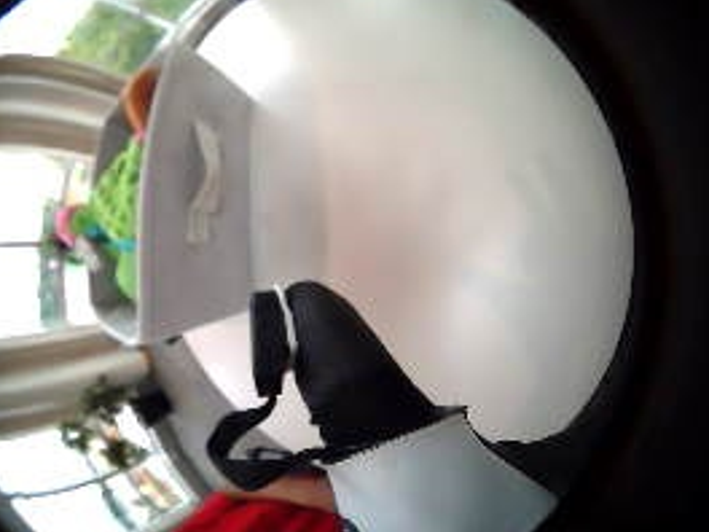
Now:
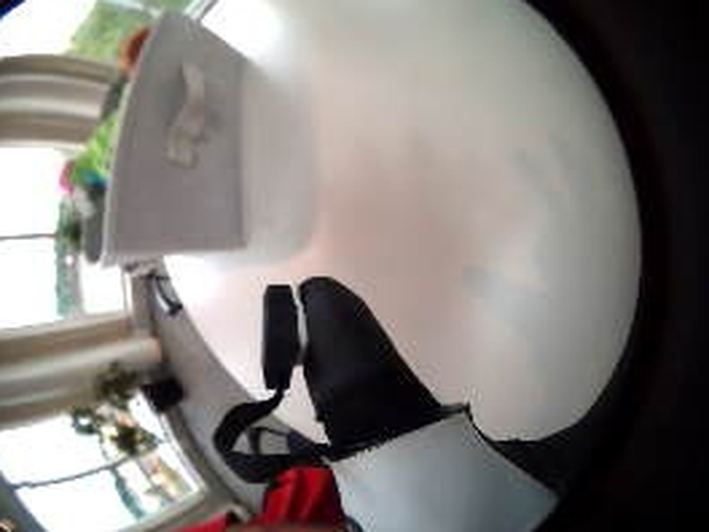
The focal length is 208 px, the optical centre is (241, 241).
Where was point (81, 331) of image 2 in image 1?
[69, 343]
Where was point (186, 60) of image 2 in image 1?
[199, 121]
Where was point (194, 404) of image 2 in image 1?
[183, 416]
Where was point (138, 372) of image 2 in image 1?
[126, 385]
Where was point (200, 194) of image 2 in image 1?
[217, 269]
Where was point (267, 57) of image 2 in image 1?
[280, 112]
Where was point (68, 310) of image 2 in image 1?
[53, 315]
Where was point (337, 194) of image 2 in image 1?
[344, 276]
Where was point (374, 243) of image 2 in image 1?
[373, 322]
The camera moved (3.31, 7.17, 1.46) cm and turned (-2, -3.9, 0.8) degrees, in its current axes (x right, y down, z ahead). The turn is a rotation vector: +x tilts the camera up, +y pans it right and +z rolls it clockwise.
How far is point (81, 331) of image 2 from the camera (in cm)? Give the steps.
Match in image 1: (69, 343)
Lens distortion: too large to triangulate
Depth by eye: about 195.0 cm
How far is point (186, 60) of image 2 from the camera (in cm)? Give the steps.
Match in image 1: (199, 121)
Lens distortion: too large to triangulate
Depth by eye: about 19.1 cm
